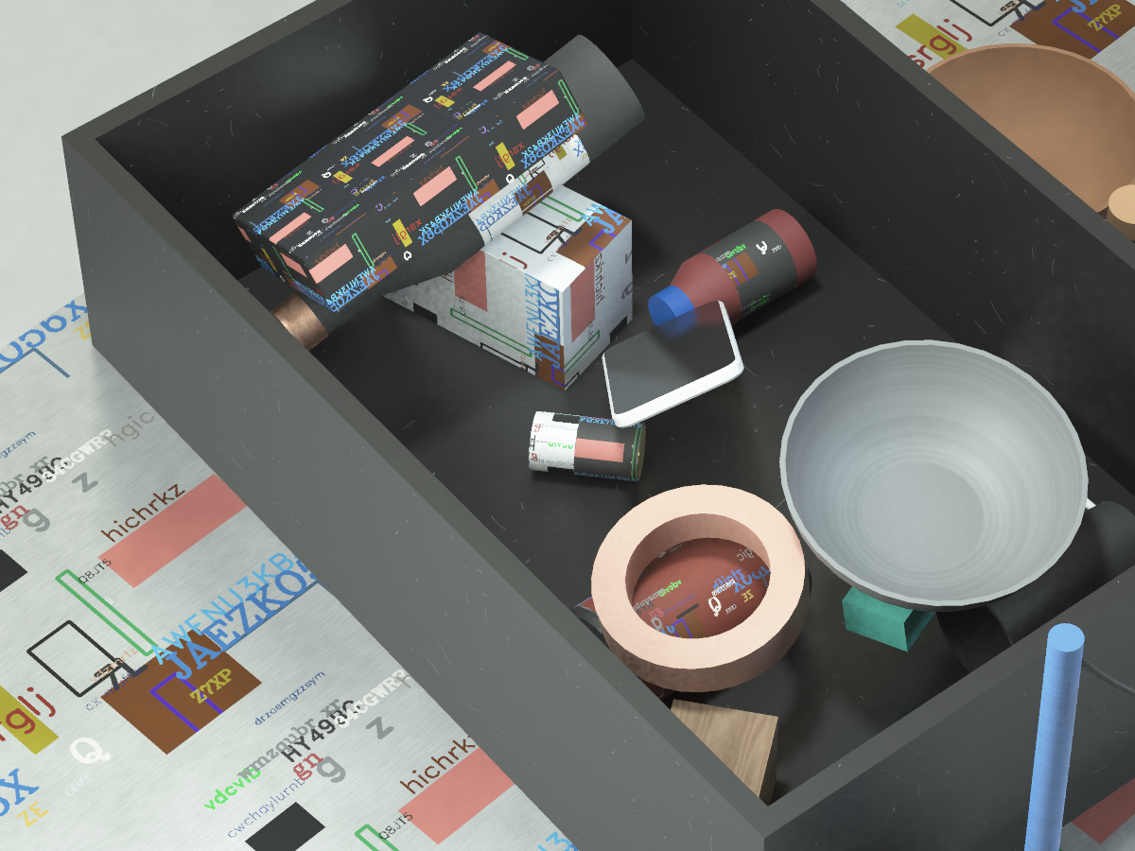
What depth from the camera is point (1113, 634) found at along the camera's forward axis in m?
2.131

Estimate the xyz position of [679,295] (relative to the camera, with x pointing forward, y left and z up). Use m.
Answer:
(2.430, -0.064, 0.074)

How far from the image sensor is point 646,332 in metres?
2.420

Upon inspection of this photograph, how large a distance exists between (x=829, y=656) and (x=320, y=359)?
35.7 cm

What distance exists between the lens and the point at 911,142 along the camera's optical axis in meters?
2.385

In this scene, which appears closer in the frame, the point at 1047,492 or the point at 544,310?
the point at 1047,492

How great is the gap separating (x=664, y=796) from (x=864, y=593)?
0.558 ft

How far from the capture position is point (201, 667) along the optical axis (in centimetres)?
231.2

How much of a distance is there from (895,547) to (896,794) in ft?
0.639

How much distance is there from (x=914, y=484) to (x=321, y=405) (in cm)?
31.6

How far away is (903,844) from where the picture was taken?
6.971 feet

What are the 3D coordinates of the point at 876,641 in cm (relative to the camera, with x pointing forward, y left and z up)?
(231.2, -16.7, -11.7)

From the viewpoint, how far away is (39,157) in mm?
3738

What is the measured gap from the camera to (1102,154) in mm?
2534

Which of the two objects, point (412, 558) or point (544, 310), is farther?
point (544, 310)

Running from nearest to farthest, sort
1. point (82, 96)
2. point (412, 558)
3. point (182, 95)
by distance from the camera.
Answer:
point (412, 558), point (182, 95), point (82, 96)

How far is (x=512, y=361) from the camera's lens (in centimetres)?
244.6

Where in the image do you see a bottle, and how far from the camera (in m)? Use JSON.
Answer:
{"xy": [741, 270], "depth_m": 2.435}
